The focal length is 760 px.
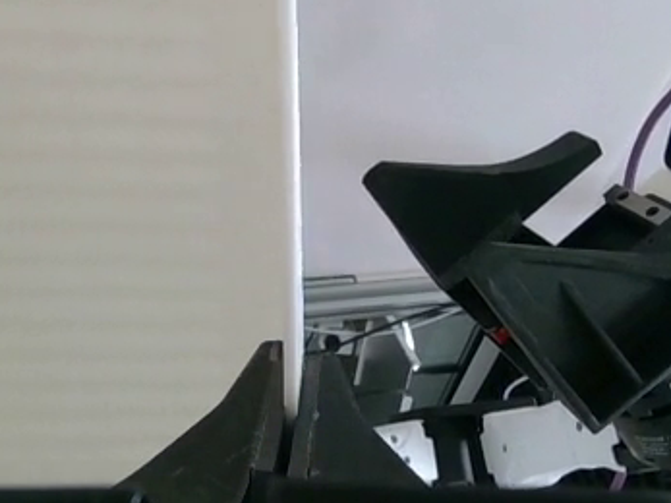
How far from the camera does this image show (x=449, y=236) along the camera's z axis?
13.83 inches

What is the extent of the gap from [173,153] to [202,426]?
106 millimetres

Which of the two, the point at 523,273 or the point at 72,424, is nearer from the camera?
the point at 72,424

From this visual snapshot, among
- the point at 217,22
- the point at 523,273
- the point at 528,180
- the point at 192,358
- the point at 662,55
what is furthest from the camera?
the point at 662,55

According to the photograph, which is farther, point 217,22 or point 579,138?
point 579,138

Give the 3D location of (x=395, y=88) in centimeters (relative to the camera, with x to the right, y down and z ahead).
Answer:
(4.7, -12.9, 60.9)

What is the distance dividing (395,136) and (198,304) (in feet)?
1.539

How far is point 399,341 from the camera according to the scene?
0.907 metres

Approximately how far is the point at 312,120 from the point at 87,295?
442 mm

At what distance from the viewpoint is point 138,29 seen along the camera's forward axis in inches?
7.19

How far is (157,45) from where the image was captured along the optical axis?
0.184m

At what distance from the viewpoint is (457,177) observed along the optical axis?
1.128 feet

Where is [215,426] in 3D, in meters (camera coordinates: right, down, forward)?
(-0.016, 0.023, 0.100)

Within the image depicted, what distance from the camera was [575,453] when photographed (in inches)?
20.48

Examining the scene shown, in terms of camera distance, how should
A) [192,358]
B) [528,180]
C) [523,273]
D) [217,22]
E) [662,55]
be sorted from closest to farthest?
[217,22] < [192,358] < [523,273] < [528,180] < [662,55]

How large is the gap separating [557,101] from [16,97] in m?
0.545

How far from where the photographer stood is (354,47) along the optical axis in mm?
568

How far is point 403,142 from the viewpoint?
2.164 feet

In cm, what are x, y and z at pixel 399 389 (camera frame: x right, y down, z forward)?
(8.0, 17.4, 94.8)

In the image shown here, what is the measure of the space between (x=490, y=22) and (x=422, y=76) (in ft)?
0.212

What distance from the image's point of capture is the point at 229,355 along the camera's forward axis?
0.687 feet

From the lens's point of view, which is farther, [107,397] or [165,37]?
[107,397]

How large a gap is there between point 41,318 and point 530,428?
0.444 m
